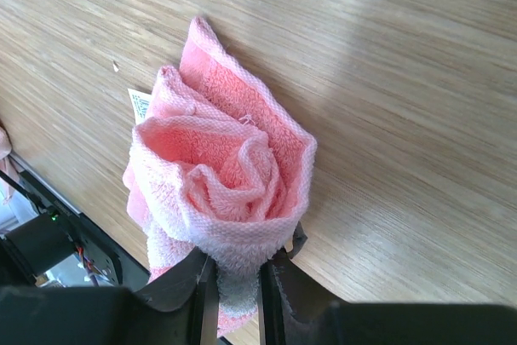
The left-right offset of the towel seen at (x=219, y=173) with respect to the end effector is 0.7 cm left.
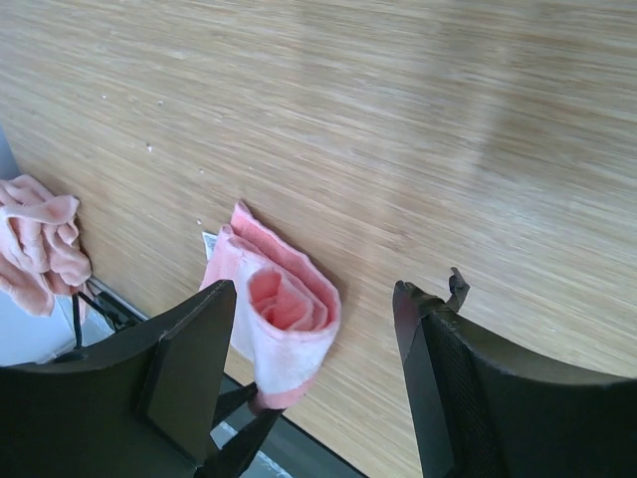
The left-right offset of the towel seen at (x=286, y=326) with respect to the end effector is 2.2 cm left.
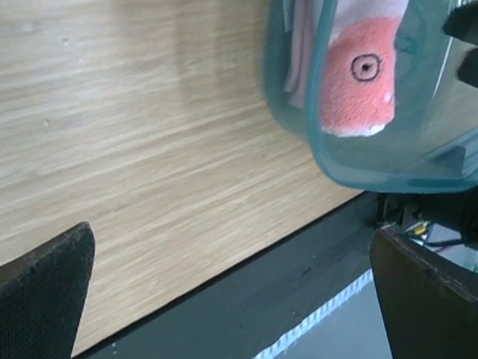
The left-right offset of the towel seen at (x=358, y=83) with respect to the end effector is 8.1 cm right.
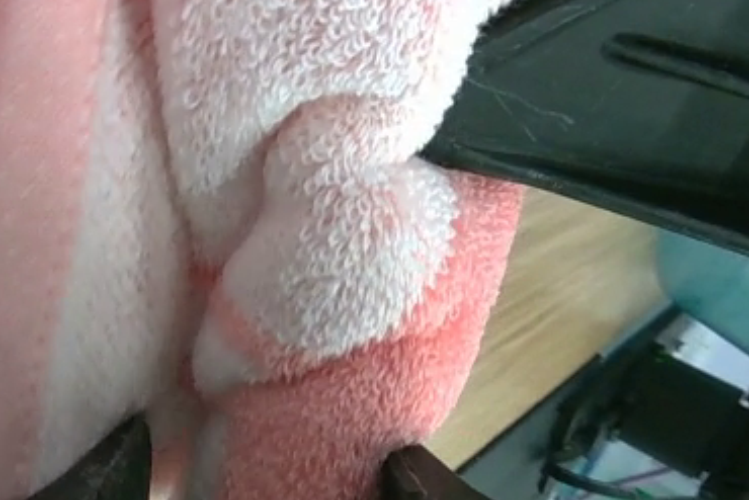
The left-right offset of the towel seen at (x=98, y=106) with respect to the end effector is 1.9 cm left.
